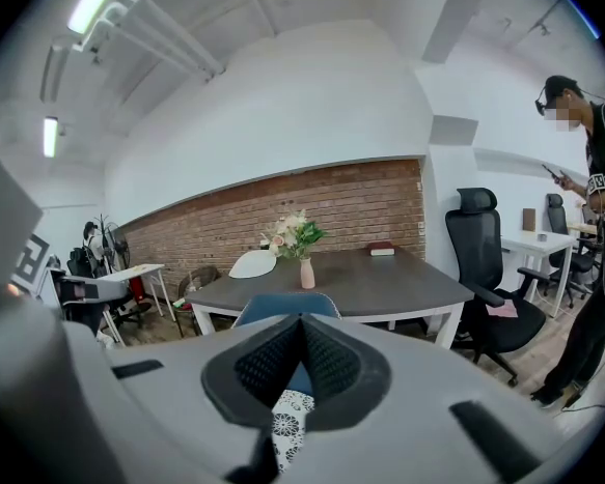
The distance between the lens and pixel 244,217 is 1.39m.
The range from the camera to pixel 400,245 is 1.13m.
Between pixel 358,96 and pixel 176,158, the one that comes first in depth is pixel 358,96.
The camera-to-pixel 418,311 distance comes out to 0.42m.
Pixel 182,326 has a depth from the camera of 1.47m.
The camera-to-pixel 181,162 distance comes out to 1.30m.
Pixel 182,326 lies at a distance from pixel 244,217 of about 1.54m.
